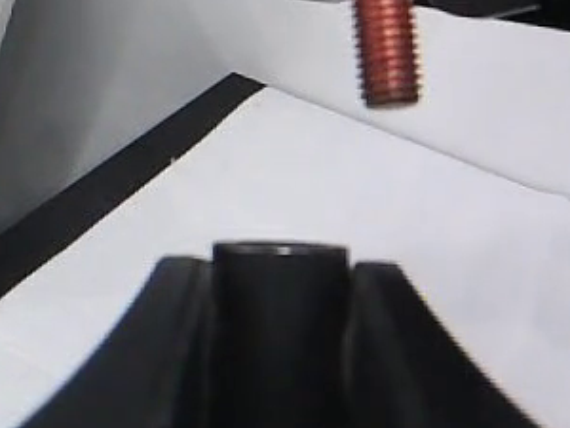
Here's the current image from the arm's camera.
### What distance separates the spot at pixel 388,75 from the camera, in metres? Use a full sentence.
Along the camera's viewing axis, the spot at pixel 388,75 is 0.131 metres out.

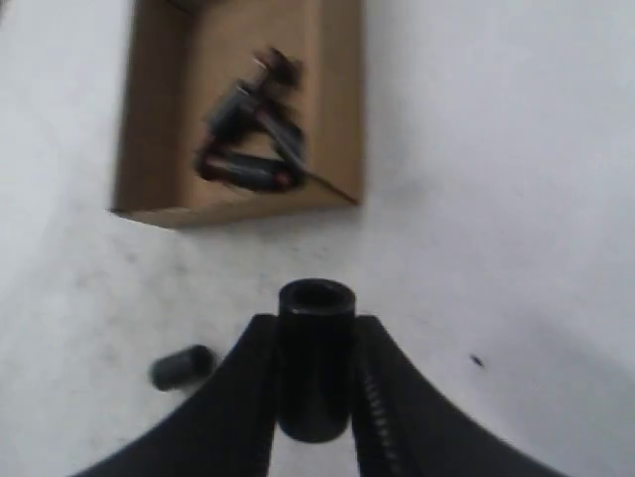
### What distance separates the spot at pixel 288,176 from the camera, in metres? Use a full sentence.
Along the camera's viewing axis, the spot at pixel 288,176 is 0.244 metres out.

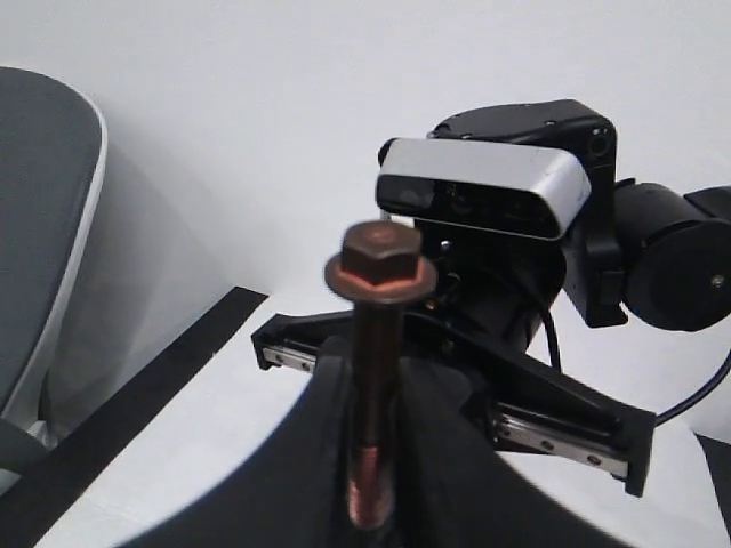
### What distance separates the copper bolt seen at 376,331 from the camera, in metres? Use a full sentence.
Along the camera's viewing axis, the copper bolt seen at 376,331 is 0.094 metres out.

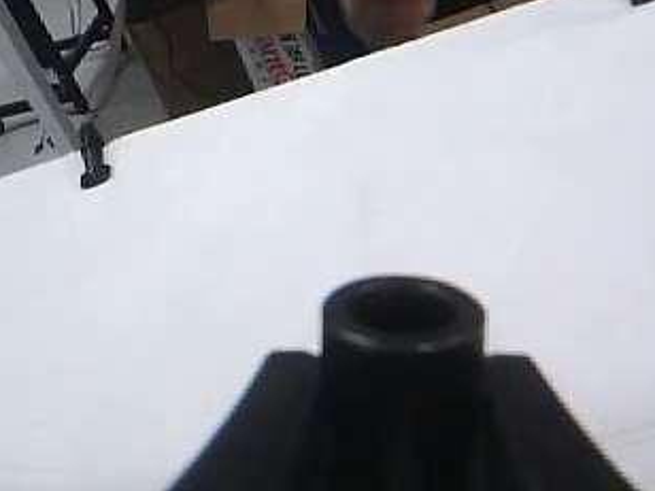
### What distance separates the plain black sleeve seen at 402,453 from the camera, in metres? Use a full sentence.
Along the camera's viewing axis, the plain black sleeve seen at 402,453 is 0.107 metres out.

